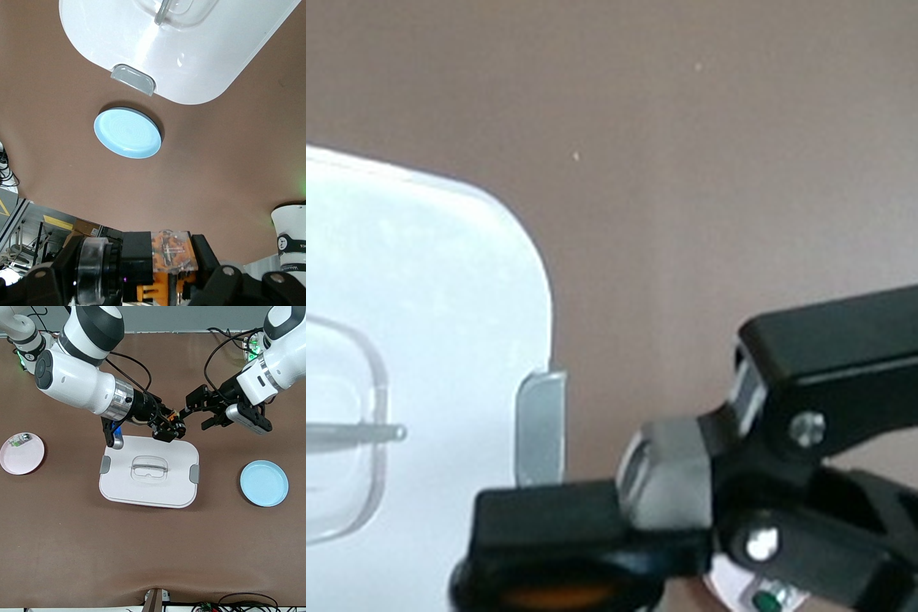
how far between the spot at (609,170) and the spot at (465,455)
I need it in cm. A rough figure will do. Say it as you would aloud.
thirty-six centimetres
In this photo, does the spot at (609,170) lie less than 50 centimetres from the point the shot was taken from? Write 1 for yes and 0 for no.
0
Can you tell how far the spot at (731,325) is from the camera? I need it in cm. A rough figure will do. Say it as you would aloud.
eighty-eight centimetres
